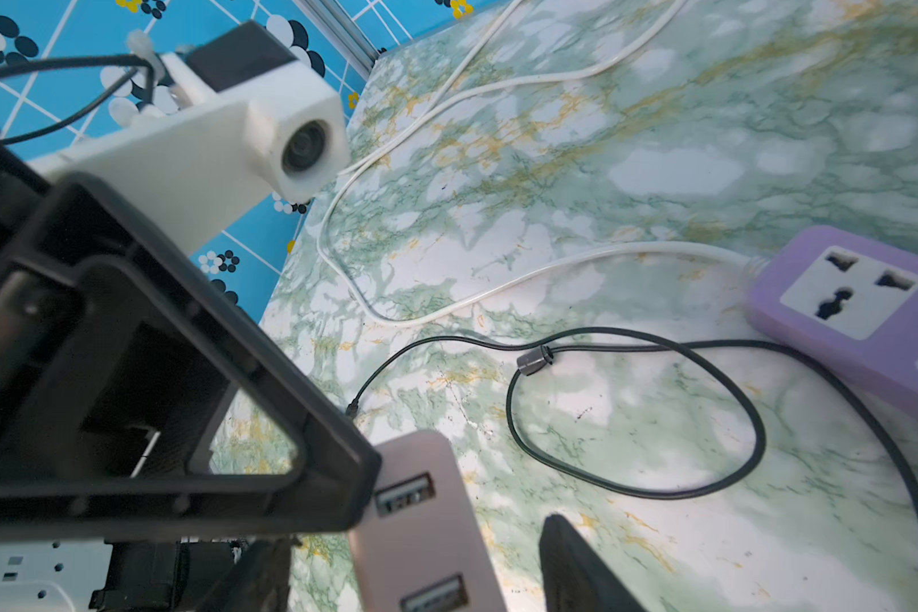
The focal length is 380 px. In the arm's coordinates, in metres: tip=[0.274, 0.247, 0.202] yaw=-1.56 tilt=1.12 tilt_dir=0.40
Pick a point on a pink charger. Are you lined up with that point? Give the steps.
Pink charger: pixel (428, 586)
Going straight down, the gripper lands at: (408, 539)
Gap right in the image ≈ 0.018 m
Gap up in the image ≈ -0.008 m
Image right, in the arm's axes = (cos(yaw), sin(yaw)) = (cos(-1.56), sin(-1.56)) = (0.011, -1.000)
Image up, in the arm's axes = (-sin(yaw), cos(yaw)) = (1.000, 0.011)
Move = gap right × image right + gap up × image up = 0.018 × (0.011, -1.000) + (-0.008) × (1.000, 0.011) = (-0.008, -0.018) m
New position = tip + move = (0.274, 0.247) + (-0.008, -0.018) = (0.266, 0.229) m
Distance to move = √((-0.008)² + (-0.018)²) = 0.01970 m
Lined up (within 0.02 m)? 0.01970 < 0.02, so yes
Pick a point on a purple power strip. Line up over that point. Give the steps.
Purple power strip: pixel (842, 294)
Going straight down, the gripper lands at: (408, 539)
Gap right in the image ≈ 0.133 m
Gap up in the image ≈ 0.096 m
Image right, in the arm's axes = (cos(yaw), sin(yaw)) = (cos(-1.56), sin(-1.56)) = (0.011, -1.000)
Image up, in the arm's axes = (-sin(yaw), cos(yaw)) = (1.000, 0.011)
Move = gap right × image right + gap up × image up = 0.133 × (0.011, -1.000) + 0.096 × (1.000, 0.011) = (0.097, -0.132) m
New position = tip + move = (0.274, 0.247) + (0.097, -0.132) = (0.371, 0.115) m
Distance to move = √(0.097² + (-0.132)²) = 0.164 m
Lined up to begin with (within 0.02 m)? 0.164 ≥ 0.02, so no
